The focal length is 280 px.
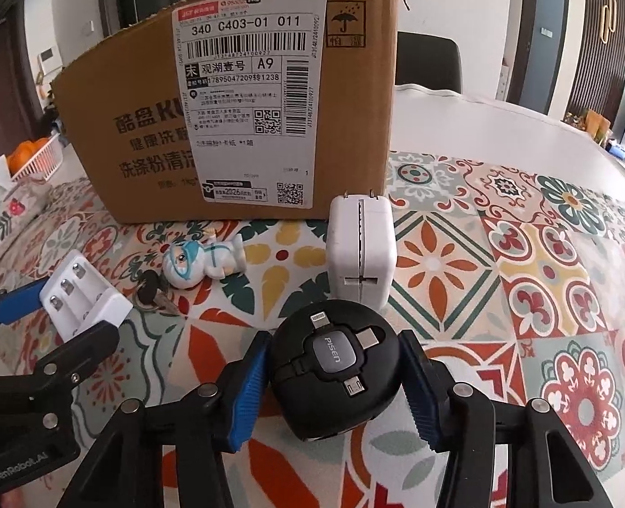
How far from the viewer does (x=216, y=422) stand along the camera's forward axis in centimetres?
6.6

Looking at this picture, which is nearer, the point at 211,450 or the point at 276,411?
the point at 211,450

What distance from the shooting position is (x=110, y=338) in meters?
0.108

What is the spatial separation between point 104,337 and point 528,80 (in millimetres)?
3908

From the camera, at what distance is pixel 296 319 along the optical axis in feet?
0.357

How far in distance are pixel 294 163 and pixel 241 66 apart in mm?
62

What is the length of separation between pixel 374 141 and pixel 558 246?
16.8cm

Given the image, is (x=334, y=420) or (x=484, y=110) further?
(x=484, y=110)

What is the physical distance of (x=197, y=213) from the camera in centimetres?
18.9

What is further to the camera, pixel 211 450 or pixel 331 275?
pixel 331 275

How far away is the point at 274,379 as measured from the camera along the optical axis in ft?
0.306

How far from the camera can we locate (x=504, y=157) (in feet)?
0.799

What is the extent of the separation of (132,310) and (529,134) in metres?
0.525

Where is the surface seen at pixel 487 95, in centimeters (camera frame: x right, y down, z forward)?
(85.3, -81.5, 102.2)

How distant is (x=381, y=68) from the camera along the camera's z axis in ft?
0.337

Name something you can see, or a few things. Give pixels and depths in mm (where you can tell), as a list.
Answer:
- white power adapter (360, 250): 109 mm
- round black cable reel (336, 370)
- small blue-and-white figurine (202, 259): 147 mm
- black key (151, 292): 152 mm

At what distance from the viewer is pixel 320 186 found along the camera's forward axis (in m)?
0.159

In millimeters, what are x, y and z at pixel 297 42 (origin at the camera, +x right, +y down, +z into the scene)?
(-9, -94, 97)
